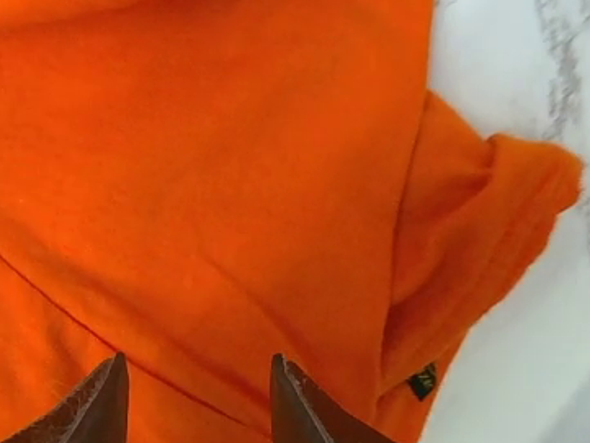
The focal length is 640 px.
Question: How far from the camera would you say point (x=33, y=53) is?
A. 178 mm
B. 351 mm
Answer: A

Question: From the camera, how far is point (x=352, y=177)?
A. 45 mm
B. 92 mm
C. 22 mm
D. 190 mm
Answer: D

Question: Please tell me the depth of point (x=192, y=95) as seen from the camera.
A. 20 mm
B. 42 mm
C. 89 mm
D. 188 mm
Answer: D

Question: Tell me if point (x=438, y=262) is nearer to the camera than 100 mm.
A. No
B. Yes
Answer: A

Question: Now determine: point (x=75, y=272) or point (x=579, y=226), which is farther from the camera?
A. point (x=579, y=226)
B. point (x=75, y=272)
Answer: A

